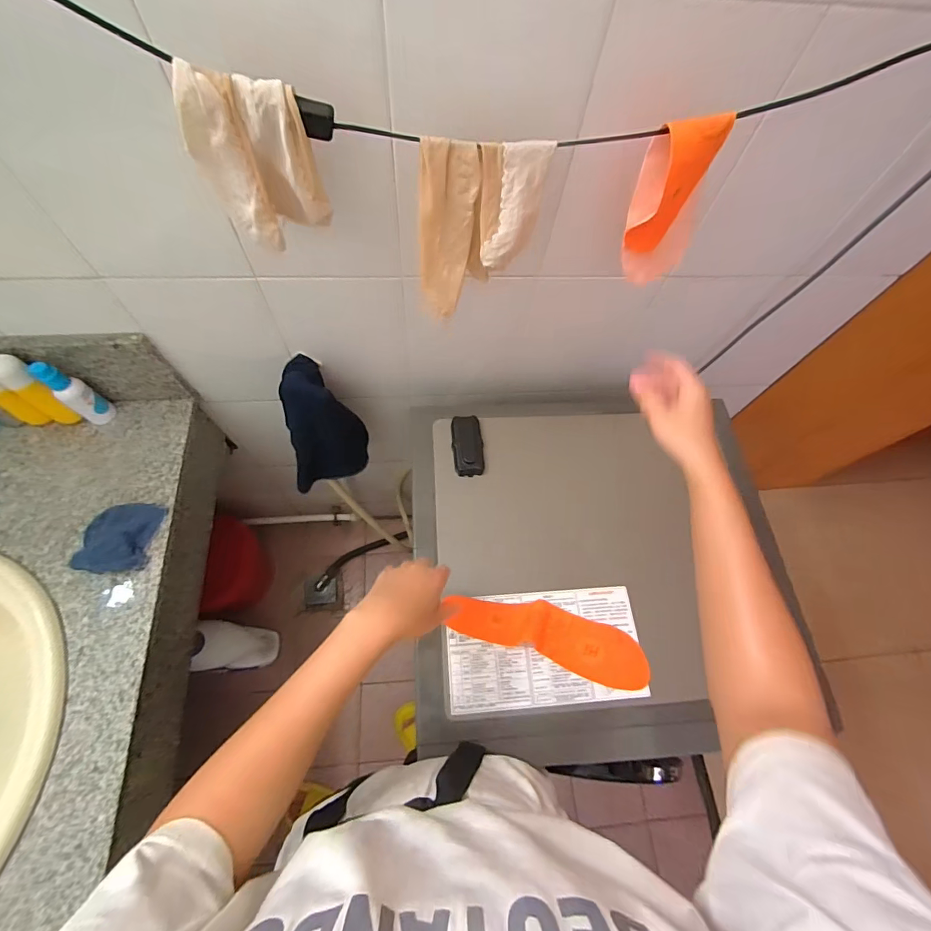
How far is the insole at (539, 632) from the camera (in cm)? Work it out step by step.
Opposite edges: (445, 597), (649, 671)
Physical size ≈ 31.6 cm
Apparent size = √((649 - 445)² + (671 - 597)²) = 217 px
Focal length ≈ 430 px
Depth = focal length × physical size / apparent size = 430 × 31.6 / 217 = 62.6 cm
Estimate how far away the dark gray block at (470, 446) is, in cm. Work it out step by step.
Opposite edges: (465, 416), (470, 478)
Physical size ≈ 10.5 cm
Apparent size = √((470 - 465)² + (478 - 416)²) = 62 px
Depth = focal length × physical size / apparent size = 430 × 10.5 / 62 = 72.8 cm
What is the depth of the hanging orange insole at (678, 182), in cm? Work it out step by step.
Opposite edges: (702, 116), (635, 283)
Physical size ≈ 19.7 cm
Apparent size = √((702 - 635)² + (283 - 116)²) = 180 px
Depth = focal length × physical size / apparent size = 430 × 19.7 / 180 = 47.1 cm
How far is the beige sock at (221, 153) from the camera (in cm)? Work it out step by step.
Opposite edges: (188, 63), (253, 240)
Physical size ≈ 17.0 cm
Apparent size = √((253 - 188)² + (240 - 63)²) = 189 px
Depth = focal length × physical size / apparent size = 430 × 17.0 / 189 = 38.7 cm
